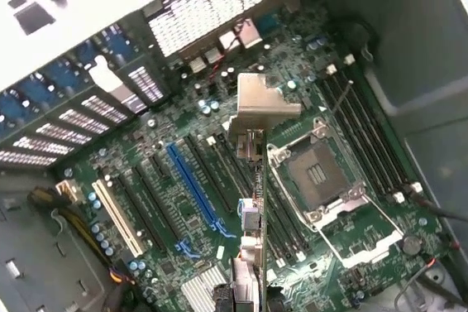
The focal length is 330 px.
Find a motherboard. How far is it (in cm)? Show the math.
Pixel: (163, 185)
Edge pixels: (128, 271), (382, 113)
Size in pixels = √((382 - 128)² + (271 - 113)²) = 299 px
Actual size ≈ 30.9 cm
Distance = focal length × actual size / size in pixels = 330 × 30.9 / 299 = 34.1 cm
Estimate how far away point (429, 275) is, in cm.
35.7
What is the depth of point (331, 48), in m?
0.328
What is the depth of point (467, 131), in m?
0.244
